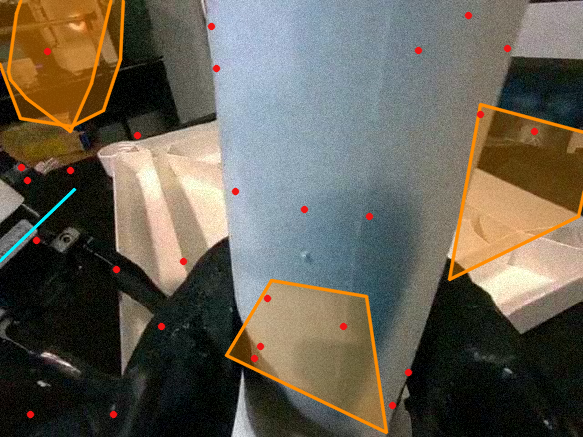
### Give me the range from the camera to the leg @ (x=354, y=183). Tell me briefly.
It's 5.0 cm away.

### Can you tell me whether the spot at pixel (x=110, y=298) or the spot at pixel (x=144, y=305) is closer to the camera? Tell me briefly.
The closer one is the spot at pixel (x=144, y=305).

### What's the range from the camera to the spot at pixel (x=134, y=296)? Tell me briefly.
Looks like 26.9 cm.

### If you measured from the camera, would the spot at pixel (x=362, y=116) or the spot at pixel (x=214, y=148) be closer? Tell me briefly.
Going with the spot at pixel (x=362, y=116).

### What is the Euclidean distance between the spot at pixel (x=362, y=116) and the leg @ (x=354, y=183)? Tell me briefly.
I get 0.9 cm.

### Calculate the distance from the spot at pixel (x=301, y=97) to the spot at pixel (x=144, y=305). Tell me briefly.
About 26.2 cm, straight-line.

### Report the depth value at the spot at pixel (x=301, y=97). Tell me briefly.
4.6 cm from the camera.

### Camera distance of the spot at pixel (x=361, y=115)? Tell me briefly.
Estimated at 4.5 cm.

